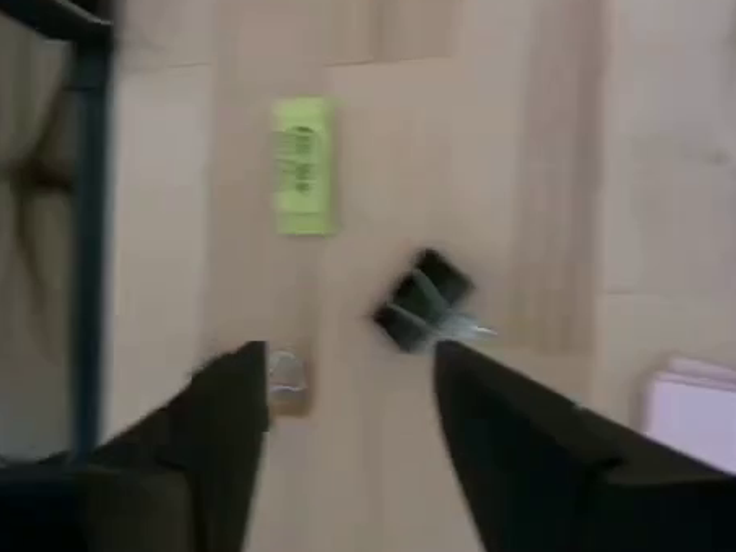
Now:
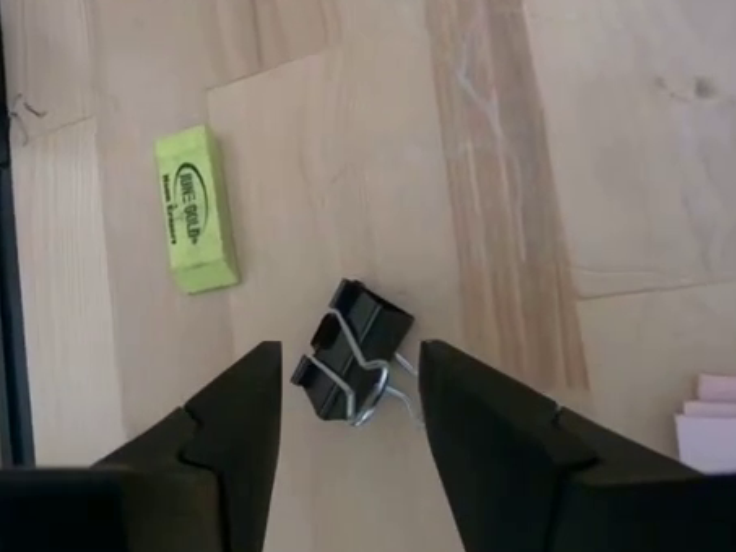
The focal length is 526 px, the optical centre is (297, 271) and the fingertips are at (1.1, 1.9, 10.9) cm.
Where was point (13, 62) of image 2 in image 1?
out of view
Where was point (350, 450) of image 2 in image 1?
[412, 378]
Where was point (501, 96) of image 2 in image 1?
[575, 129]
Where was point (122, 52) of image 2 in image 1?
[250, 12]
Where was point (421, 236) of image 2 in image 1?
[492, 226]
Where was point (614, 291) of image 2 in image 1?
[628, 291]
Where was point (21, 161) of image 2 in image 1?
[129, 87]
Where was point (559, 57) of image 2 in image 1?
[627, 109]
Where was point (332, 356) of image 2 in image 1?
[408, 303]
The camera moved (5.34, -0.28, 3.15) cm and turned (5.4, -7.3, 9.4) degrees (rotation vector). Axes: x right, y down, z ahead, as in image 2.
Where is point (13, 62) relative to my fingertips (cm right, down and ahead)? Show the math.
In image 1: out of view, so can't triangulate
Estimated depth ~ 20.0 cm
Right of the camera = (x - centre x) * depth / focal length = (13 - 297) * 20.0 / 526 = -10.8 cm
Down from the camera = (y - centre y) * depth / focal length = (62 - 271) * 20.0 / 526 = -7.9 cm
Offset = (right, down, depth) - fingertips = (-10.8, -7.9, 20.0) - (1.1, 1.9, 10.9) = (-11.9, -9.8, 9.1) cm
If I closed now, would that point be between the fingertips? no
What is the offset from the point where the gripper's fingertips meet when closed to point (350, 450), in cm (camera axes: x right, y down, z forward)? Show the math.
In image 1: (412, 378)
Lens distortion: small
With the camera's turn undone = (412, 378) rotated by (-5.4, 7.3, -9.4) degrees = (509, 409)
Shift in x = 509 - 350 = 159 px
Pixels from centre = 509 - 297 = 212 px
Depth = (focal length * move right - pixels from centre * move ahead) / shift = (526 * 5.34 - 212 * 3.15) / 159 = (2808.84 - 667.8) / 159 = 2141.04 / 159 = 13.5 cm
Right of the camera = (x - centre x) * depth / focal length = (350 - 297) * 13.5 / 526 = 1.4 cm
Down from the camera = (y - centre y) * depth / focal length = (450 - 271) * 13.5 / 526 = 4.6 cm
Offset = (right, down, depth) - fingertips = (1.4, 4.6, 13.5) - (1.1, 1.9, 10.9) = (0.3, 2.7, 2.6) cm
If I closed now, would that point be between the fingertips? no
